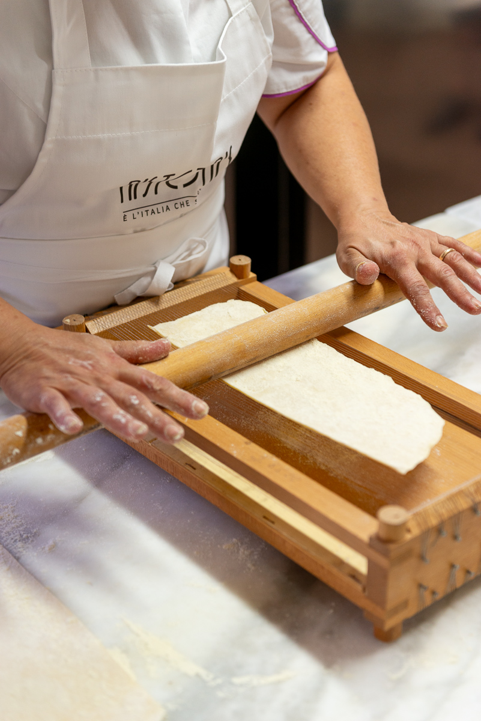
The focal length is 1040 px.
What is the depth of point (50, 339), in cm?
94.6
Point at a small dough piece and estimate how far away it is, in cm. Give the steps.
Pixel: (325, 392)
Edges: (159, 324), (433, 446)
Apparent size = √((433 - 159)² + (446 - 324)²) = 300 px
Physical size ≈ 29.0 cm
Depth = focal length · physical size / apparent size = 1040 · 29.0 / 300 = 100.5 cm
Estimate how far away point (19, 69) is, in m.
0.964
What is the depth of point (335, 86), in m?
1.305
